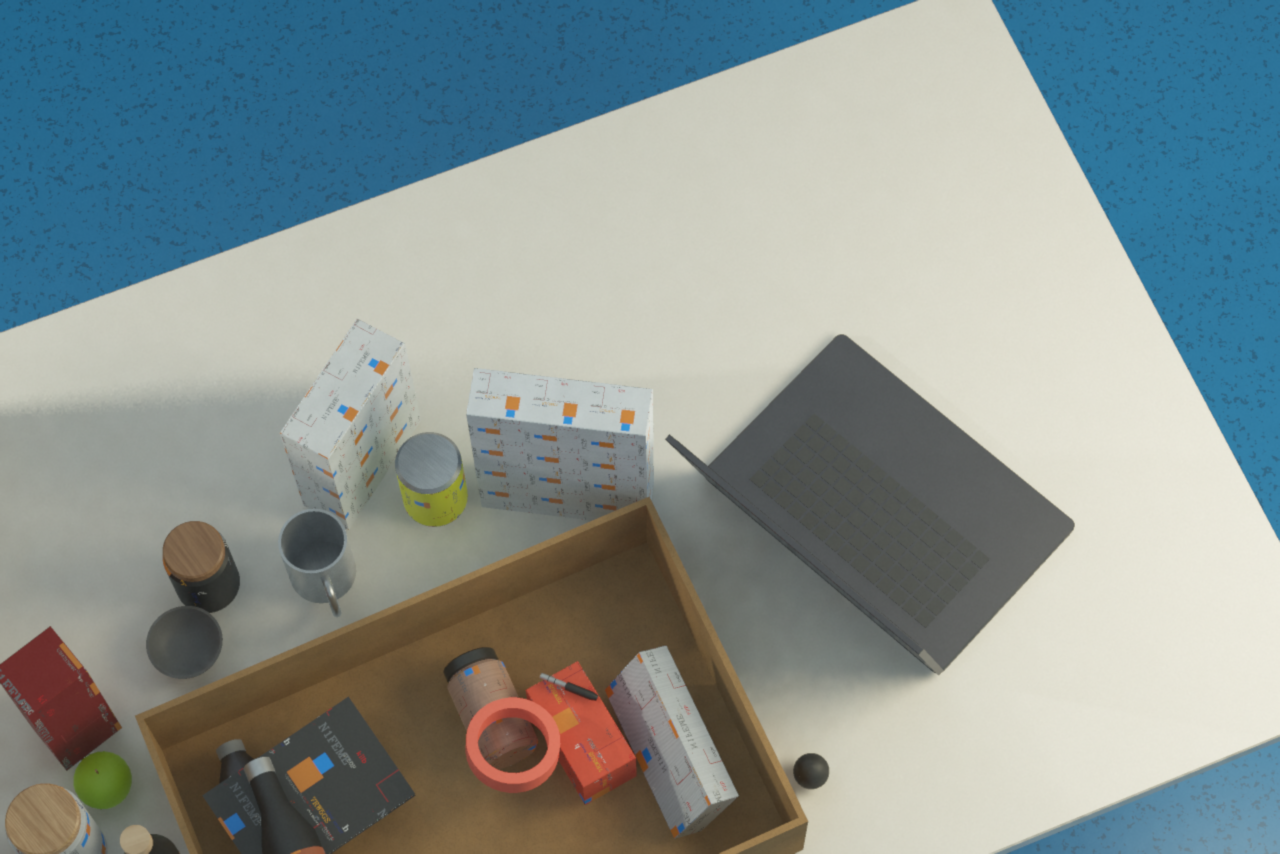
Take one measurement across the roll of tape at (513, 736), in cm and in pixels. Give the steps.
Physical span ≈ 10.4 cm
Edges: (513, 698), (513, 792)
Span in the image = 792 - 698 = 94 px
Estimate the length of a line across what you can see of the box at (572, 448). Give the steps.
Physical span ≈ 19.7 cm
Edges: (470, 436), (653, 458)
Span in the image = √((653 - 470)² + (458 - 436)²) = 184 px
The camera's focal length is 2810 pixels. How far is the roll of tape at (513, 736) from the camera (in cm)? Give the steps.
Distance from the camera = focal length · physical span / span in the image = 2810 · 10.4 / 94 = 310.9 cm
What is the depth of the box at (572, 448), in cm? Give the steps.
Distance from the camera = focal length · physical span / span in the image = 2810 · 19.7 / 184 = 300.9 cm
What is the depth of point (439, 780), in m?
3.06
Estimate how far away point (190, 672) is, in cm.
310.8
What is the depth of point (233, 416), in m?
3.24
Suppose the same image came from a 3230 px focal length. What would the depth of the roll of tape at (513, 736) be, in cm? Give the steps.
Distance from the camera = focal length · physical span / span in the image = 3230 · 10.4 / 94 = 357.4 cm
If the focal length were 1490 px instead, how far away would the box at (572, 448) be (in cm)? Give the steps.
Distance from the camera = focal length · physical span / span in the image = 1490 · 19.7 / 184 = 159.5 cm
